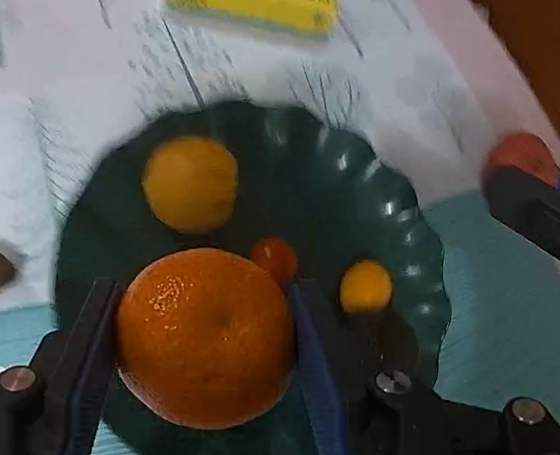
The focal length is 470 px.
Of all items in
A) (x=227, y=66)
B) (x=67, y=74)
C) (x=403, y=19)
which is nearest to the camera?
(x=67, y=74)

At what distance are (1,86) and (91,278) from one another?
0.525 ft

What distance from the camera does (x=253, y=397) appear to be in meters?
0.10

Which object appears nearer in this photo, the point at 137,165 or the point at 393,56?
the point at 137,165

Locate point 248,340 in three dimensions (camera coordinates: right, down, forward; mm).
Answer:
(-7, 25, 103)

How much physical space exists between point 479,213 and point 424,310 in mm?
120

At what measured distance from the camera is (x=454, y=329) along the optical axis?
12.29 inches

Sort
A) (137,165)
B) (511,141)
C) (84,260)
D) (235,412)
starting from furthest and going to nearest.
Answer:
(137,165), (84,260), (511,141), (235,412)

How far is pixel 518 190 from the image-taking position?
13.1cm

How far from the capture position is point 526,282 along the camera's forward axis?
0.35 meters

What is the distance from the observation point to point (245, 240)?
28.0 centimetres

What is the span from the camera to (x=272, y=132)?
0.30m

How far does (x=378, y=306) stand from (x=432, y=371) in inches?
2.22

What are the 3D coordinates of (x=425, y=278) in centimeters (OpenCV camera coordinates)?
(9.4, 3.4, 29.1)

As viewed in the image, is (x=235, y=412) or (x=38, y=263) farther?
(x=38, y=263)

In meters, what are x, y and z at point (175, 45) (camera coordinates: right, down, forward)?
(-0.077, -0.138, 0.328)

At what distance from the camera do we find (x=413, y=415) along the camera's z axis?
0.08 metres

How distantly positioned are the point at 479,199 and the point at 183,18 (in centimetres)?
28.2

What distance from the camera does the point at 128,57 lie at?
1.024 feet

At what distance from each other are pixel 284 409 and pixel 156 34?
0.28 m

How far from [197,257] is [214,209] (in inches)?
5.41

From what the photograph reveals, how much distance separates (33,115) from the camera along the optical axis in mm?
273

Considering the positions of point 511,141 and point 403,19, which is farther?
point 403,19
